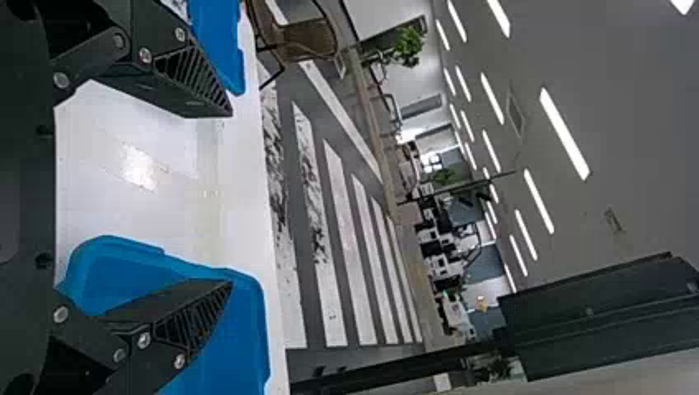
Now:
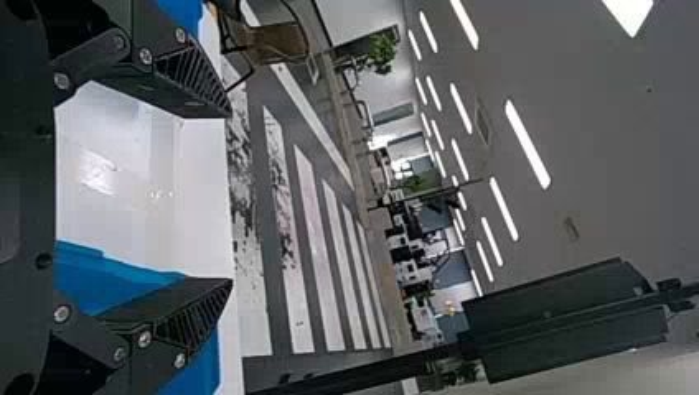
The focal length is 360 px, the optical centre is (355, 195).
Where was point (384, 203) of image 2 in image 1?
[414, 197]
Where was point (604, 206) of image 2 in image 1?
[649, 197]
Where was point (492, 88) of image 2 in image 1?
[524, 74]
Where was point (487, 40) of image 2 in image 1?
[519, 27]
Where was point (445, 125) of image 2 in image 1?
[476, 116]
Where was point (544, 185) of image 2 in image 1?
[583, 175]
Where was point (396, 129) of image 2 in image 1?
[424, 122]
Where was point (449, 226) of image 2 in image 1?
[480, 219]
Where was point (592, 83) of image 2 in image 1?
[636, 66]
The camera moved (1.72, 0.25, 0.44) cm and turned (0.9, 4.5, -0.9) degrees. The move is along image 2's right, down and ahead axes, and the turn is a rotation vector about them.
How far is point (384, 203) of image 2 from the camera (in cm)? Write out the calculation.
Same point in image 1: (414, 197)
Lens distortion: small
Corrected for the turn = (414, 197) rotated by (-0.9, -4.5, 0.9) degrees = (385, 203)
Parallax in x = 385 - 384 = 1 px, too small to triangulate
Estimated depth ≈ 779.7 cm
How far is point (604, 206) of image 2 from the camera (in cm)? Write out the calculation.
Same point in image 1: (649, 197)
Lens distortion: small
Corrected for the turn = (649, 197) rotated by (-0.9, -4.5, 0.9) degrees = (605, 207)
Parallax in x = 605 - 604 = 1 px, too small to triangulate
Estimated depth ≈ 319.6 cm
